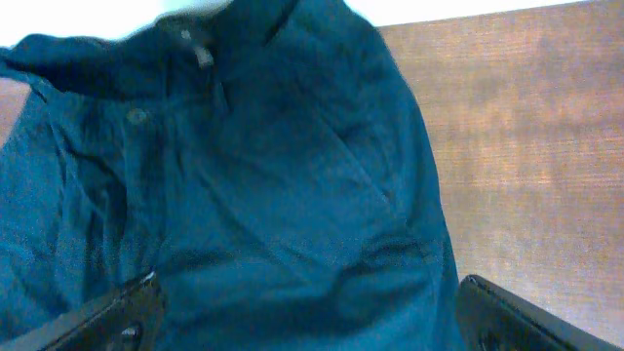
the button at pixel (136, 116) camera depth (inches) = 12.5
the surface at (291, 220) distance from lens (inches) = 10.4
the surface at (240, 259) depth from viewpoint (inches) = 10.6
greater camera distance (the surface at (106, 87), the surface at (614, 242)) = surface at (106, 87)
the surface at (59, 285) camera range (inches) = 12.1
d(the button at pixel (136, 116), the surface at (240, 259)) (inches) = 7.1
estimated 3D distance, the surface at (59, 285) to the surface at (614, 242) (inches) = 18.4
